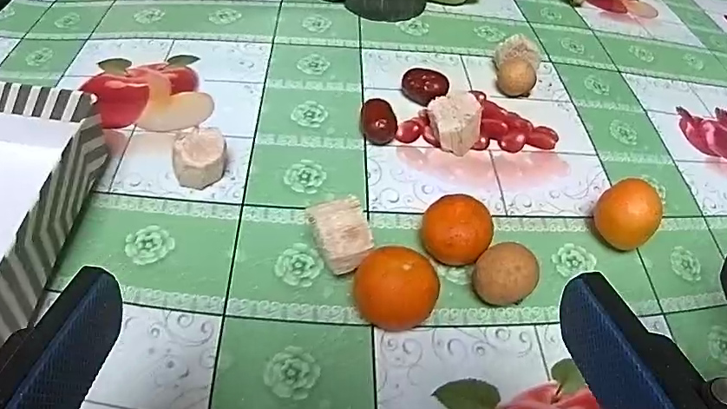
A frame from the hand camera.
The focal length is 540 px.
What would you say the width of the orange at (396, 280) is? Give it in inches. It's about 1.3in across.
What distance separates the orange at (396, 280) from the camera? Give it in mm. 189mm or so.
